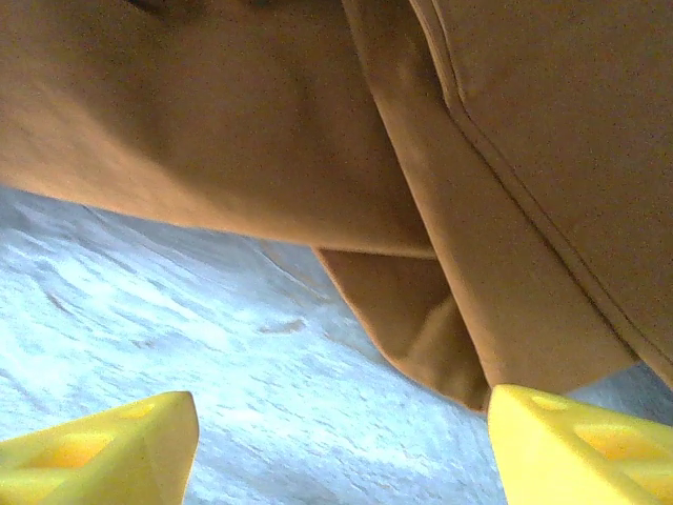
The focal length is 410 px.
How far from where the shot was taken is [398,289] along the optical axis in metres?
0.189

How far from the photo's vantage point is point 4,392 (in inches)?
9.52

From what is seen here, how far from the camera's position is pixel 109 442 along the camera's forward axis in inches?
2.71

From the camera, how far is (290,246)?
21.0cm

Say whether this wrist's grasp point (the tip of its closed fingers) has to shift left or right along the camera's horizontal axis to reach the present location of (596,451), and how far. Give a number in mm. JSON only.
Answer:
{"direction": "right", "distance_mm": 39}

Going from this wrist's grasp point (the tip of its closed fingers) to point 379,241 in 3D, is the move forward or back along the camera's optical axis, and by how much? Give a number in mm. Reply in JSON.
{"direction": "forward", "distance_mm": 85}

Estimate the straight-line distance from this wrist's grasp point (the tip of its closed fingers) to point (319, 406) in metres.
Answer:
0.122

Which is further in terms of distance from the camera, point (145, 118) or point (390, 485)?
point (390, 485)

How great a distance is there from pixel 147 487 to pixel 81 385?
198 millimetres

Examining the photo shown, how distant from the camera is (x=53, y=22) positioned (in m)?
0.154

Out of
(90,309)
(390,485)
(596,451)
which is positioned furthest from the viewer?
(90,309)

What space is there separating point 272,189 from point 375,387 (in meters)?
0.108

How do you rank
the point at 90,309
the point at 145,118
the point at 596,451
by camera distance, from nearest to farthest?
the point at 596,451
the point at 145,118
the point at 90,309

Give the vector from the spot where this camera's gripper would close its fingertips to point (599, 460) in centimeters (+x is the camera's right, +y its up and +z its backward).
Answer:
(3.8, 0.5, 3.3)

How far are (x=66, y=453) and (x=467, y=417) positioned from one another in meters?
0.170

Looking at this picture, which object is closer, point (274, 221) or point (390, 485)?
point (274, 221)

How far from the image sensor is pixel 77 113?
0.156 m

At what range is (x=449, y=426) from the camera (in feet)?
0.643

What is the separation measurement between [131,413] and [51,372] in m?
0.205

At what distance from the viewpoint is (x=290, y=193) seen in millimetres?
172

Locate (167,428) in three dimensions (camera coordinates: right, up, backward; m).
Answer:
(-0.034, -0.035, -0.081)

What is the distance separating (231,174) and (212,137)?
18mm

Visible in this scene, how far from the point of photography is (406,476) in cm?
20.0

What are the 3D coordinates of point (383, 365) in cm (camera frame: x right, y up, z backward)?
(2.2, -5.5, -20.2)

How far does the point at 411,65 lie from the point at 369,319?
4.35 inches

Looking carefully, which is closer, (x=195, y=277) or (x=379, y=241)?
(x=379, y=241)

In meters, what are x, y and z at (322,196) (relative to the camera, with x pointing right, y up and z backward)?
(-0.007, 0.024, -0.175)
